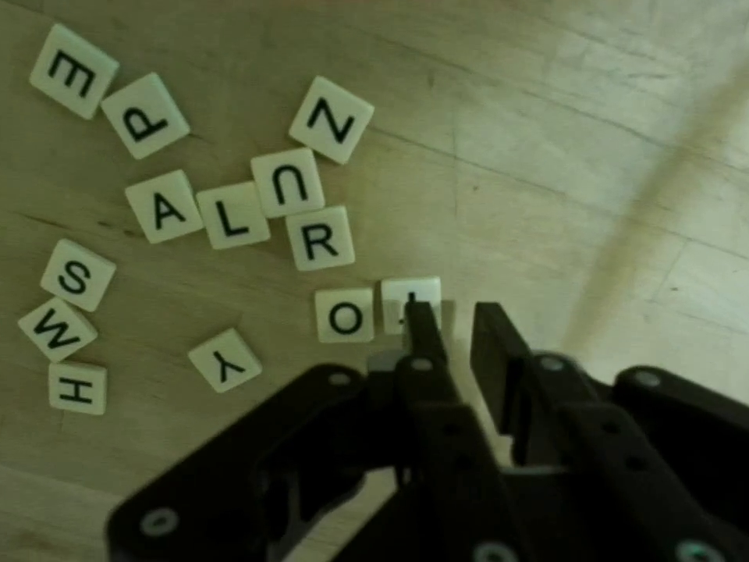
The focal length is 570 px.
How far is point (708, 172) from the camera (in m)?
0.17
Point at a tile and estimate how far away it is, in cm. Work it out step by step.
Pixel: (75, 69)
Opposite edges: (54, 99), (91, 43)
Size in pixels = sqrt((91 - 54)**2 + (99 - 43)**2) = 67 px
Actual size ~ 1.9 cm
Distance = focal length * actual size / size in pixels = 570 * 1.9 / 67 = 16.2 cm
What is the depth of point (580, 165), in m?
0.17
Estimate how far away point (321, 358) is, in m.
0.20
